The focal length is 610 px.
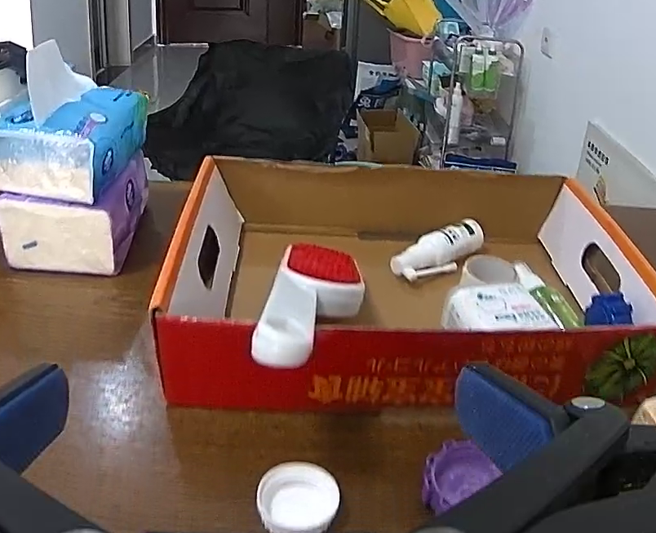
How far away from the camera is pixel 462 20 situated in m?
2.176

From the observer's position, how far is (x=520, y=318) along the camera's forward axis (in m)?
0.378

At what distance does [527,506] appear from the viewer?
7.1 cm

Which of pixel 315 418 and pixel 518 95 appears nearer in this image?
pixel 315 418

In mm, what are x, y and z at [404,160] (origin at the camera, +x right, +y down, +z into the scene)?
(287, -391, 2243)

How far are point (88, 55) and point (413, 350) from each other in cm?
338.4

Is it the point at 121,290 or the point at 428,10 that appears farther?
the point at 428,10

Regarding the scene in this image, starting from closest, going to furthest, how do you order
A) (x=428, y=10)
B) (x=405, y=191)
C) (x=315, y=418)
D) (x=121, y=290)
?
(x=315, y=418) → (x=121, y=290) → (x=405, y=191) → (x=428, y=10)

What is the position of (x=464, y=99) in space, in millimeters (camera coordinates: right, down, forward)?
(468, -551, 1971)

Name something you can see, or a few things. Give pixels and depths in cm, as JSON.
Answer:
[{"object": "wipes pack", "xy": [500, 308], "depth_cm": 38.6}, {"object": "red-and-white brush", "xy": [321, 282], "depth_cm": 35.9}, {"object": "white spray bottle", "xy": [439, 239], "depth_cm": 49.5}, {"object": "open red cardboard box", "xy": [418, 375], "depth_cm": 34.2}, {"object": "white cap", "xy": [298, 498], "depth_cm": 29.3}]

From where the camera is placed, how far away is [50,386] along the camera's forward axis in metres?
0.120

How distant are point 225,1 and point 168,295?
4.487 meters

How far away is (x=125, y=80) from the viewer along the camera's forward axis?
3434 mm

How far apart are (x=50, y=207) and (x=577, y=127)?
4.889ft

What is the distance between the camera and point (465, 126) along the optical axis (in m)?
2.021

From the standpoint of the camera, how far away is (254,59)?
1.692 meters

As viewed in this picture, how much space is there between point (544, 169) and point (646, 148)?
1.867ft

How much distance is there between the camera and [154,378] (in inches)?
14.73
